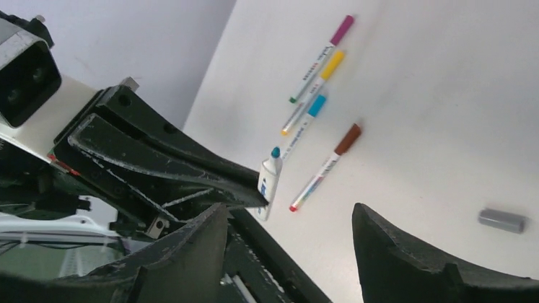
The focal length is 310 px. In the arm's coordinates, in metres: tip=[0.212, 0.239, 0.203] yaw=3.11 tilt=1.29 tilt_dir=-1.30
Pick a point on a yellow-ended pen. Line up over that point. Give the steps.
Yellow-ended pen: pixel (338, 57)
Where the gripper would land: (447, 231)
Gap right in the image ≈ -0.110 m
Gap up in the image ≈ 0.237 m
Image right, in the arm's axes = (cos(yaw), sin(yaw)) = (cos(3.11), sin(3.11)) = (-1.000, 0.032)
Image up, in the arm's axes = (-sin(yaw), cos(yaw)) = (-0.032, -1.000)
Move = gap right × image right + gap up × image up = -0.110 × (-1.000, 0.032) + 0.237 × (-0.032, -1.000) = (0.102, -0.241) m
Goal = tip + move = (0.212, 0.239) + (0.102, -0.241) = (0.314, -0.002) m
Distance to move = √(0.102² + (-0.241)²) = 0.262 m
Lined up before moving (within 0.02 m)? 0.262 ≥ 0.02, so no
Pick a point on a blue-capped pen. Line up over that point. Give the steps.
Blue-capped pen: pixel (289, 146)
Where the gripper would land: (447, 231)
Gap right in the image ≈ -0.202 m
Gap up in the image ≈ 0.134 m
Image right, in the arm's axes = (cos(yaw), sin(yaw)) = (cos(3.11), sin(3.11)) = (-1.000, 0.032)
Image up, in the arm's axes = (-sin(yaw), cos(yaw)) = (-0.032, -1.000)
Move = gap right × image right + gap up × image up = -0.202 × (-1.000, 0.032) + 0.134 × (-0.032, -1.000) = (0.198, -0.140) m
Goal = tip + move = (0.212, 0.239) + (0.198, -0.140) = (0.410, 0.099) m
Distance to move = √(0.198² + (-0.140)²) = 0.242 m
Lined up before moving (within 0.02 m)? 0.242 ≥ 0.02, so no
